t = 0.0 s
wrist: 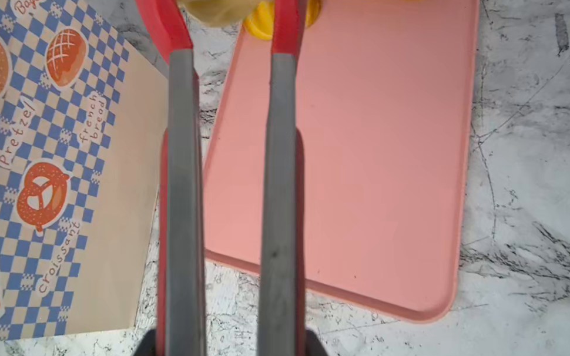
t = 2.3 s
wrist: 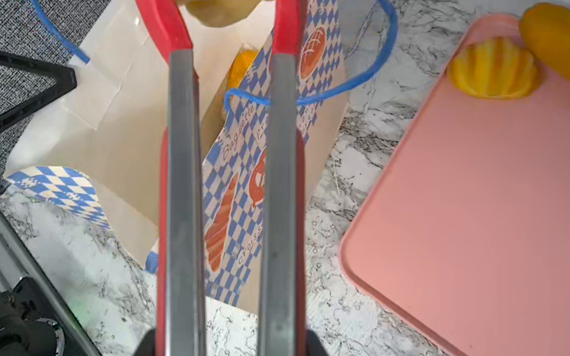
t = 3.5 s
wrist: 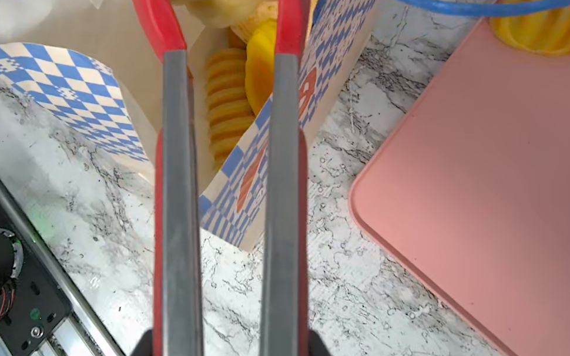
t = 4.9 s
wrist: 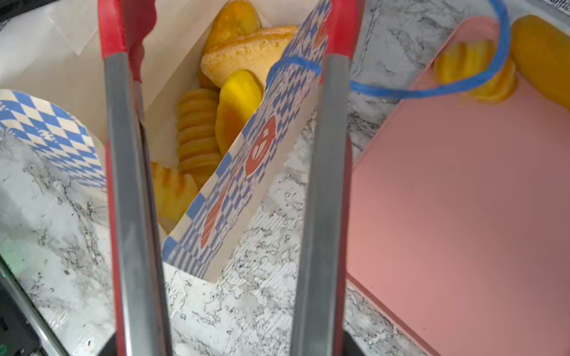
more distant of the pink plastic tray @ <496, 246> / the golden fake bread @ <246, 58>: the pink plastic tray
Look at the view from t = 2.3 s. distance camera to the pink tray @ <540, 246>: 45.0cm
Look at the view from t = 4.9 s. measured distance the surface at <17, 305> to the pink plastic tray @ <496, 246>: 52.9cm
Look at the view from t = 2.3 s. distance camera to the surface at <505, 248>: 45.5cm
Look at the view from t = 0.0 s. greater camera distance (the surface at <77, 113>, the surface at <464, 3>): the surface at <464, 3>
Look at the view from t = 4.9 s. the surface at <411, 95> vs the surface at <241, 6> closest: the surface at <241, 6>
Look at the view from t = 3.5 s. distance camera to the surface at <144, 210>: 43.6cm
